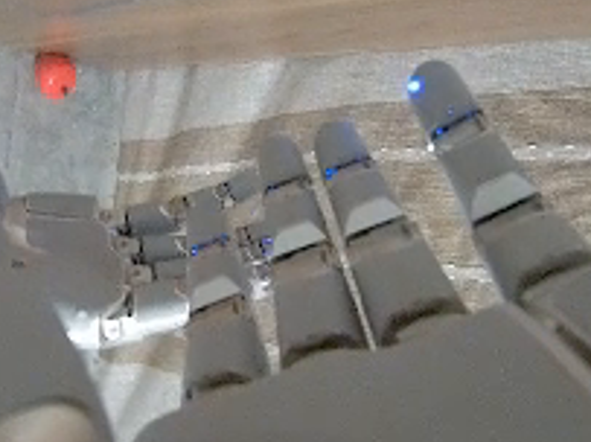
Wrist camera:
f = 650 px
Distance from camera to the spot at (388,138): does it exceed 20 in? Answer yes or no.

Yes.

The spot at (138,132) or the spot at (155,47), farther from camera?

The spot at (138,132).

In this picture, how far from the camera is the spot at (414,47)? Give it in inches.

27.8 in.

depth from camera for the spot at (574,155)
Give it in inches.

24.4 in.

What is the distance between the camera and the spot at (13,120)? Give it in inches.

35.5 in.

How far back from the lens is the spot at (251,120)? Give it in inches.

34.2 in.

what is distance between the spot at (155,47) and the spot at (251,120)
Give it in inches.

6.2 in.

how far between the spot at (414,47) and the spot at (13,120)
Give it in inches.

22.6 in.

